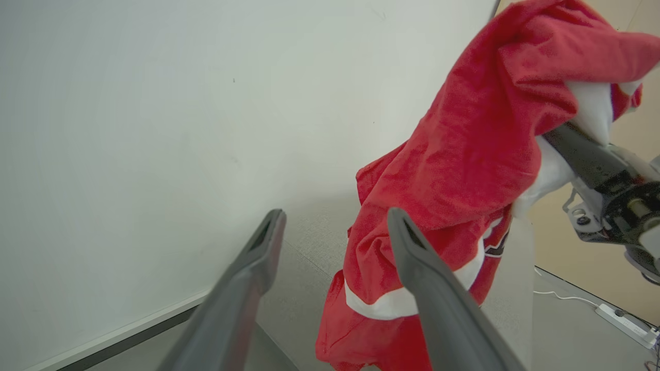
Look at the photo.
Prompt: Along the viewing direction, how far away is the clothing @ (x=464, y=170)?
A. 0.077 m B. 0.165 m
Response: B

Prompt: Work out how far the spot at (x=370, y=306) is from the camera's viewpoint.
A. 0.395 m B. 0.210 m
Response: B

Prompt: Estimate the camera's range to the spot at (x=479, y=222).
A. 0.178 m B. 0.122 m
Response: A

